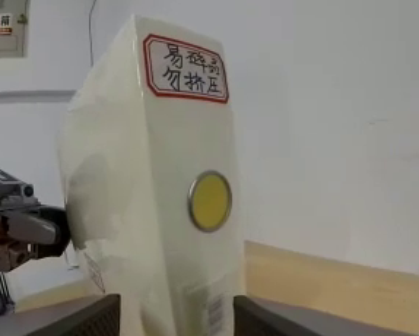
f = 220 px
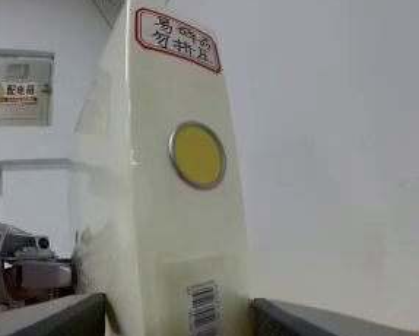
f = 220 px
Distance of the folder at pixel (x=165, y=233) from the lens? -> 6.9 cm
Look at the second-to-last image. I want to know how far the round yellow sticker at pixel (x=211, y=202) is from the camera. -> 9.7 cm
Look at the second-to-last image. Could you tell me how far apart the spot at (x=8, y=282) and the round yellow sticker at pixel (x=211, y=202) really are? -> 135.2 cm
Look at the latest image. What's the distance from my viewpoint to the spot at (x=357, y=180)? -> 43.4 cm
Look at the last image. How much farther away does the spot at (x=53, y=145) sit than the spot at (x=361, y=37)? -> 56.2 cm
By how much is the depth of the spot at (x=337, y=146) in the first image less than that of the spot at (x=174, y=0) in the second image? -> 42.9 cm
